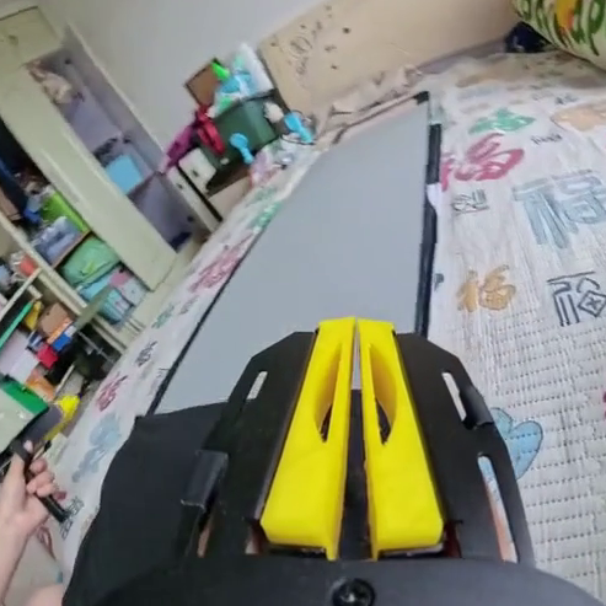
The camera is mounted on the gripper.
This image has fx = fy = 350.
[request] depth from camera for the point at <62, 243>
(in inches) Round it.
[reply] 93 in
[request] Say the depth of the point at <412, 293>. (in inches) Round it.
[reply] 17 in
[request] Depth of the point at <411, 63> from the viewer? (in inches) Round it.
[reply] 70 in
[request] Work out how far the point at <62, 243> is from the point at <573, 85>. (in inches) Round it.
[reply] 123 in
